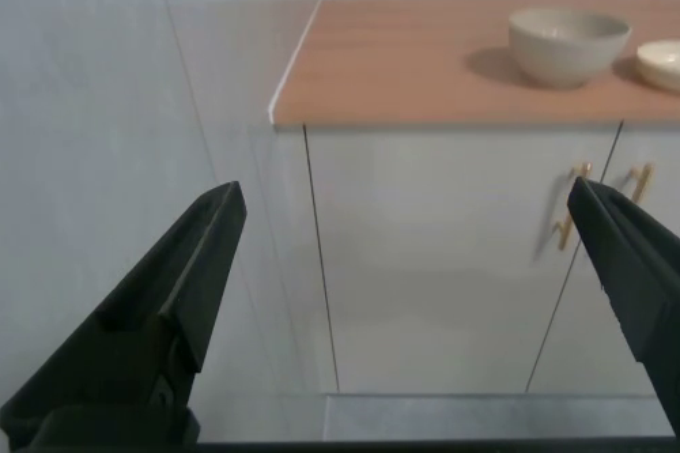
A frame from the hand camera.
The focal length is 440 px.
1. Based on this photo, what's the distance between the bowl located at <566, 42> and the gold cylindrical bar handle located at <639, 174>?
222 mm
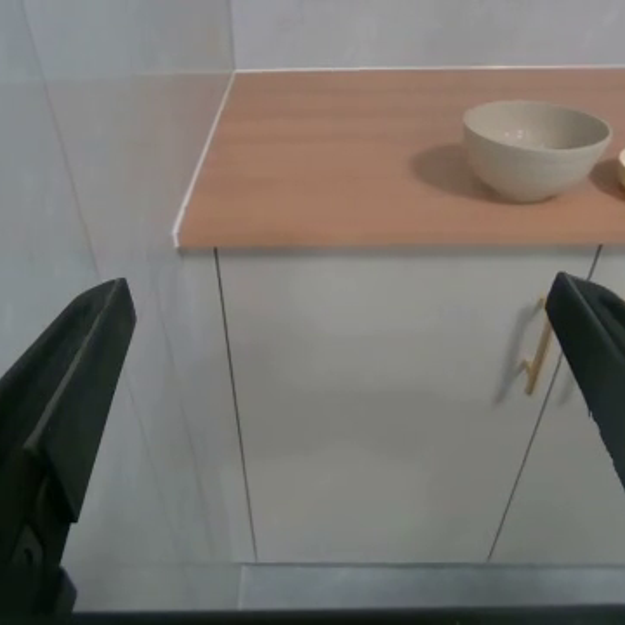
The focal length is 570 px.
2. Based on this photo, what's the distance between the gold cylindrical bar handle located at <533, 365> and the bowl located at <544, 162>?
245 mm
